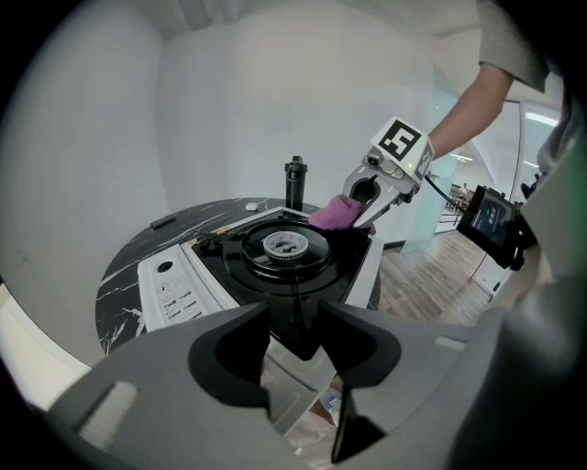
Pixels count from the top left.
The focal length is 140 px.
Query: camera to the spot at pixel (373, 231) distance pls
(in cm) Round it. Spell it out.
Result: Twenty-five centimetres
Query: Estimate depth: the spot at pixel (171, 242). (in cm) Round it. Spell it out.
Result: Thirty-three centimetres
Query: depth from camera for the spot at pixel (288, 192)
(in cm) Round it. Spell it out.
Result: Fifty-four centimetres
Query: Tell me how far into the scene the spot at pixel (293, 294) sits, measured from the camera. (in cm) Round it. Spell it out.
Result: Thirteen centimetres
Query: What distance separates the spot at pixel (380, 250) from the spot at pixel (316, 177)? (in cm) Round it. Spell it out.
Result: Ninety-five centimetres
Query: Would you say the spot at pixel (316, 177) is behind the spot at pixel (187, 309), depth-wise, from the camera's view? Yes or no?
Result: Yes
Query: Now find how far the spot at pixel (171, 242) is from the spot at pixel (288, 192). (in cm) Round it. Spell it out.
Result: Forty-five centimetres
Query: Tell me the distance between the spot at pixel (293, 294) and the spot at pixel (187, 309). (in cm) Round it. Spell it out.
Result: Ten centimetres
